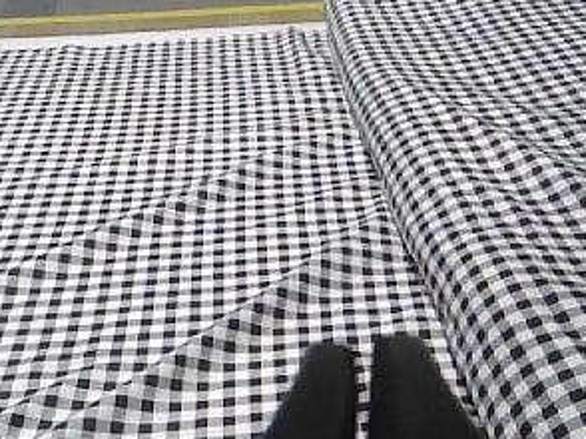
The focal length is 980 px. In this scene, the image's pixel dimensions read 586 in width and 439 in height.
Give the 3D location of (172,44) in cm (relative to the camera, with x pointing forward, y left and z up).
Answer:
(145.0, 17.7, 25.6)

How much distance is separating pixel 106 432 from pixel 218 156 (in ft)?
1.441

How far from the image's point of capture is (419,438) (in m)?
0.092

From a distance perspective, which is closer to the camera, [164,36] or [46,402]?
[46,402]

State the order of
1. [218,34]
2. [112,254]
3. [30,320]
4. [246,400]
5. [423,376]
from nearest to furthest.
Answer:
[423,376] < [246,400] < [30,320] < [112,254] < [218,34]

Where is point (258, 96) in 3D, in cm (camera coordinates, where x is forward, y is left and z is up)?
(126.5, 4.5, 15.8)

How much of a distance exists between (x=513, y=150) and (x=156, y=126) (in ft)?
1.547

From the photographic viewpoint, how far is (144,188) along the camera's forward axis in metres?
1.074

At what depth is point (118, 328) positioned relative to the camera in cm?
87.0

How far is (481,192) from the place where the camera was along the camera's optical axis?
878 mm

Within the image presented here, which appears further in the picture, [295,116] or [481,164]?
[295,116]

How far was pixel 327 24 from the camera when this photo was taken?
1.370 metres

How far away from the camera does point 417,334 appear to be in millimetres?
829

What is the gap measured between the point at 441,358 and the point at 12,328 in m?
0.370

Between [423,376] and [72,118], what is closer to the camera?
[423,376]

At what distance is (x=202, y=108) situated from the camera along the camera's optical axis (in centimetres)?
124.3

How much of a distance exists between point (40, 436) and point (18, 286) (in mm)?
213

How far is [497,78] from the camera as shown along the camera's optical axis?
1.098 meters

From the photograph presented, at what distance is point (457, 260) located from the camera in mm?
808

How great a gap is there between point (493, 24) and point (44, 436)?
0.756m

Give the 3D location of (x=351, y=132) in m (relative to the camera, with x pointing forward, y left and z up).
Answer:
(1.156, -0.069, 0.102)

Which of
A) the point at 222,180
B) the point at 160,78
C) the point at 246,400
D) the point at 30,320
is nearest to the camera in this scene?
the point at 246,400

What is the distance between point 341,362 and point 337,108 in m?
1.115
